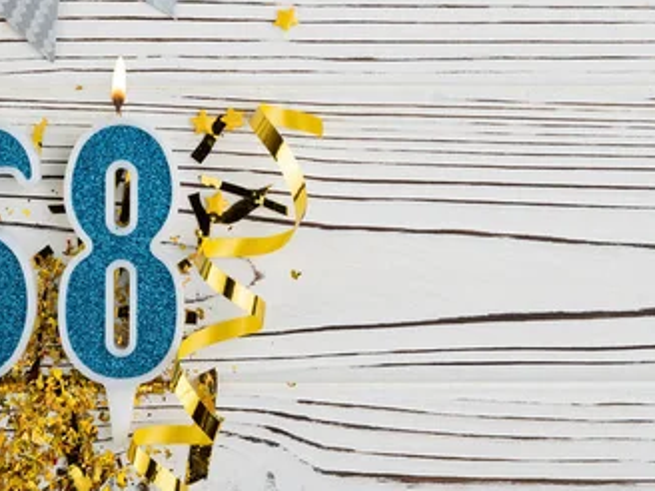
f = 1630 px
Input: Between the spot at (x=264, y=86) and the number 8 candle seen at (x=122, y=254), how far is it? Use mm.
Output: Approx. 65 millimeters
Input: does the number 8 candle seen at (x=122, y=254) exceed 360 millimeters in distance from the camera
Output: Yes
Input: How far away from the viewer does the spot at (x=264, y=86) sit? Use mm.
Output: Approx. 479 millimeters
